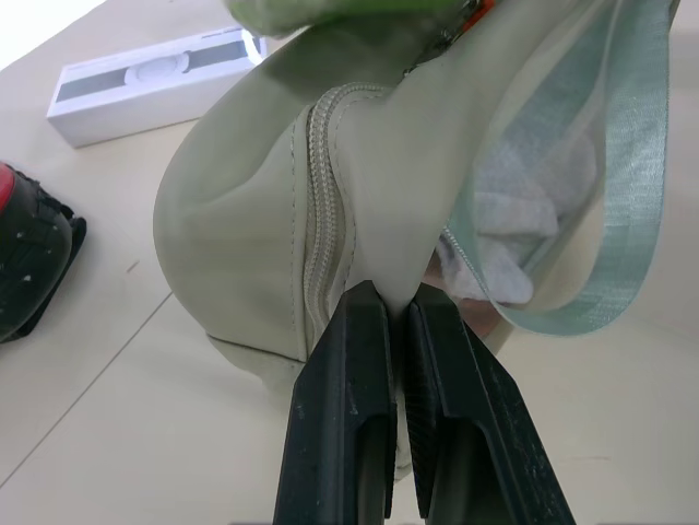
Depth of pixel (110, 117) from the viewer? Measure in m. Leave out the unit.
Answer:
0.360
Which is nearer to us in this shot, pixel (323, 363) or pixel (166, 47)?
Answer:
pixel (323, 363)
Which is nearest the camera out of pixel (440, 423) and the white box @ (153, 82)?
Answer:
pixel (440, 423)
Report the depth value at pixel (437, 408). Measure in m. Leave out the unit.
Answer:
0.061
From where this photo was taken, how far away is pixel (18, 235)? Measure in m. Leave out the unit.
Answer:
0.243
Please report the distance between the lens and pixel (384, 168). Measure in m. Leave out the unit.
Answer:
0.089
